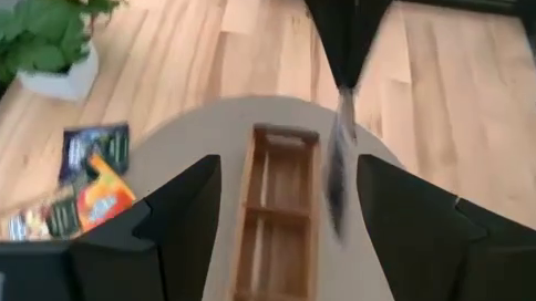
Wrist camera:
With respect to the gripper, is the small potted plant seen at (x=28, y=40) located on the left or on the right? Hmm, left.
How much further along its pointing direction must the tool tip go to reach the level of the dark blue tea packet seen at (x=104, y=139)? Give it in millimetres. Around 286 mm to go.
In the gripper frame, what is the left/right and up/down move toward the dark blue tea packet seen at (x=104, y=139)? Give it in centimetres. The sideways and vertical offset from the gripper's axis to the dark blue tea packet seen at (x=104, y=139) is 19 cm left and 12 cm down.
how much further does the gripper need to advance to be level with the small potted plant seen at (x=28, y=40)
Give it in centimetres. About 25 cm along the axis.
